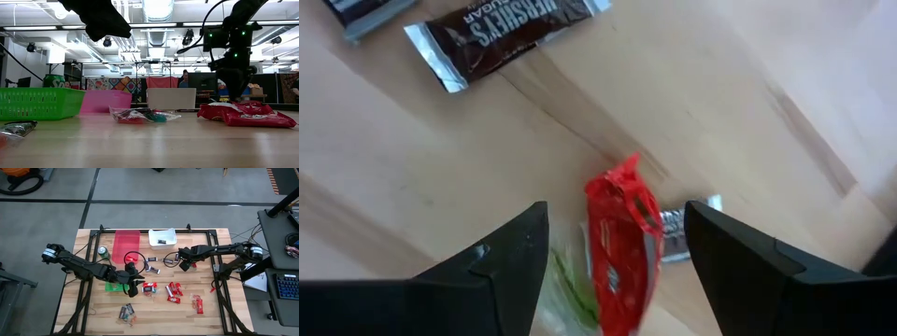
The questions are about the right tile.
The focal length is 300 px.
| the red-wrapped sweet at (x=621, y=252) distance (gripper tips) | 1.1 in |
